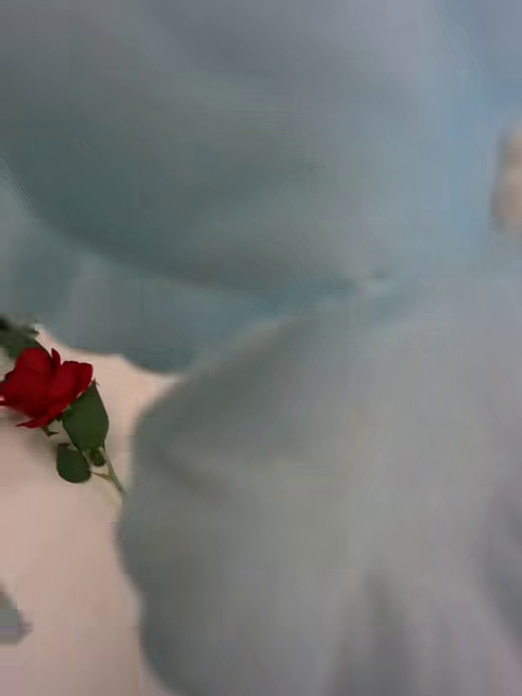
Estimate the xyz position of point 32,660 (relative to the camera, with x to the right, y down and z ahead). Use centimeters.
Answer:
(-17.3, 24.0, 32.3)

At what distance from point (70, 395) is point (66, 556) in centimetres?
14.5

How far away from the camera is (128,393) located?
1.717ft

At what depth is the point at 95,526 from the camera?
40.7 cm

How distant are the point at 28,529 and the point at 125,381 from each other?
0.201 meters

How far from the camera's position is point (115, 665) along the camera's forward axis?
13.73 inches

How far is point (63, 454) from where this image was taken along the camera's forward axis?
420 millimetres

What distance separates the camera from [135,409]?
515mm

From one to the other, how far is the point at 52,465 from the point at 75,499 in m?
0.041

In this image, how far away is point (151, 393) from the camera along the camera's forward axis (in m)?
0.542

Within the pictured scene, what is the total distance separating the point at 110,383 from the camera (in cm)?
51.9

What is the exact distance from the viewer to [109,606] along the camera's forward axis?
0.372 metres

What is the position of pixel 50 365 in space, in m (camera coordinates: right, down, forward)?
(-0.201, 0.017, 0.411)

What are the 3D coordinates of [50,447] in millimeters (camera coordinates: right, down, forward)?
(-211, 101, 431)

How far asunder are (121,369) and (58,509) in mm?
189

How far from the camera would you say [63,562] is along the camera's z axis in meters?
0.374

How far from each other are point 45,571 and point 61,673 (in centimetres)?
7.7
